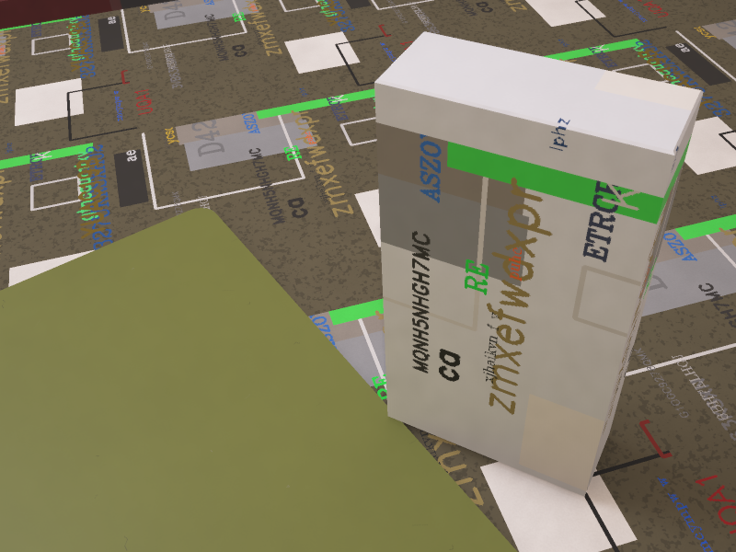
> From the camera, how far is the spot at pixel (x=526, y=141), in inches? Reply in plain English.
That's 9.7 inches.
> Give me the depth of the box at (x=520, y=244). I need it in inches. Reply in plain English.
About 10.7 inches.
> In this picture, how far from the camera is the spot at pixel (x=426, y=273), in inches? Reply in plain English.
It's roughly 12.0 inches from the lens.
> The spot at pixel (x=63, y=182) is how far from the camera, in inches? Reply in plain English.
20.7 inches, roughly.
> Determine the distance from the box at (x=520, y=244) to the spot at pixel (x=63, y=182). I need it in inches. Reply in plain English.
Estimated: 14.0 inches.
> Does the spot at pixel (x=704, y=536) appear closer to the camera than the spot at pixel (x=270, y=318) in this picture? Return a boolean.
true
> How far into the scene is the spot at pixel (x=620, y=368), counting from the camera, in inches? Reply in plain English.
It's 11.7 inches away.
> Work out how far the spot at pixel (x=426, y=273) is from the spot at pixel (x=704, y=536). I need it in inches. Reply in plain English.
Roughly 6.3 inches in a straight line.
